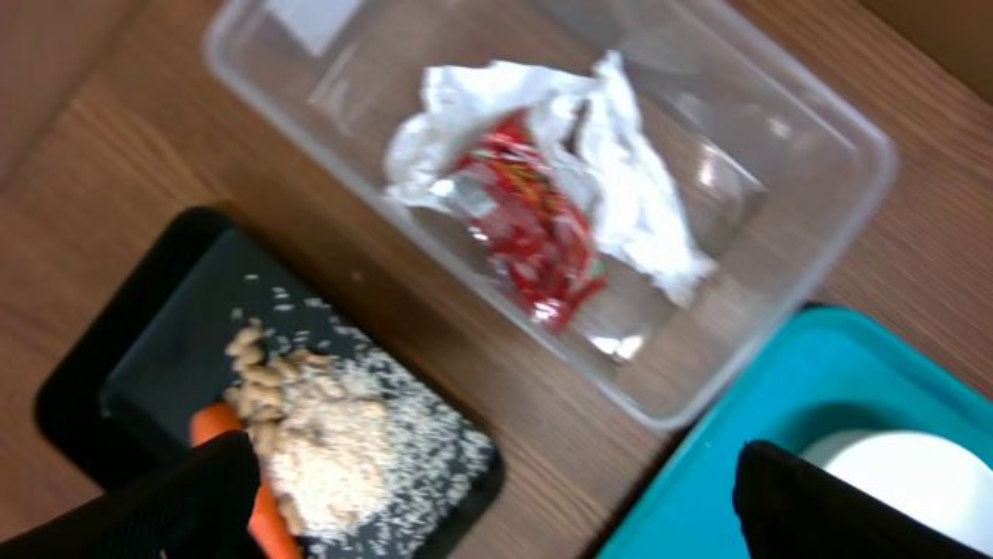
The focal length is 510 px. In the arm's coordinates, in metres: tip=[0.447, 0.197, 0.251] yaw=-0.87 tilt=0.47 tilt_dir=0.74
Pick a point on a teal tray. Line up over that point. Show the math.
Teal tray: pixel (835, 378)
Going straight down, the gripper lands at: (504, 336)
Error right in the image ≈ 0.223 m
Error up in the image ≈ -0.026 m
Image right, in the arm's axes = (cos(yaw), sin(yaw)) = (cos(-0.87), sin(-0.87)) = (0.645, -0.764)
Image up, in the arm's axes = (-sin(yaw), cos(yaw)) = (0.764, 0.645)
Move = error right · image right + error up · image up = 0.223 · (0.645, -0.764) + (-0.026) · (0.764, 0.645) = (0.124, -0.187) m
Goal = tip + move = (0.447, 0.197) + (0.124, -0.187) = (0.571, 0.010) m
Length of the move = √(0.124² + (-0.187)²) = 0.224 m
Lined up already (within 0.02 m)? 0.224 ≥ 0.02, so no
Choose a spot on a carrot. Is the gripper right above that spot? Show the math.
Carrot: pixel (214, 420)
Going straight down, the gripper lands at: (504, 336)
Error right in the image ≈ -0.190 m
Error up in the image ≈ -0.057 m
Image right, in the arm's axes = (cos(yaw), sin(yaw)) = (cos(-0.87), sin(-0.87)) = (0.645, -0.764)
Image up, in the arm's axes = (-sin(yaw), cos(yaw)) = (0.764, 0.645)
Move = error right · image right + error up · image up = -0.190 · (0.645, -0.764) + (-0.057) · (0.764, 0.645) = (-0.166, 0.108) m
Goal = tip + move = (0.447, 0.197) + (-0.166, 0.108) = (0.281, 0.305) m
Length of the move = √((-0.166)² + 0.108²) = 0.198 m
Lined up (within 0.02 m)? 0.198 ≥ 0.02, so no
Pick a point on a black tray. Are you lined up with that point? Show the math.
Black tray: pixel (143, 371)
Going straight down, the gripper lands at: (504, 336)
Error right in the image ≈ -0.257 m
Error up in the image ≈ -0.030 m
Image right, in the arm's axes = (cos(yaw), sin(yaw)) = (cos(-0.87), sin(-0.87)) = (0.645, -0.764)
Image up, in the arm's axes = (-sin(yaw), cos(yaw)) = (0.764, 0.645)
Move = error right · image right + error up · image up = -0.257 · (0.645, -0.764) + (-0.030) · (0.764, 0.645) = (-0.189, 0.177) m
Goal = tip + move = (0.447, 0.197) + (-0.189, 0.177) = (0.258, 0.374) m
Length of the move = √((-0.189)² + 0.177²) = 0.259 m
Lined up (within 0.02 m)? 0.259 ≥ 0.02, so no
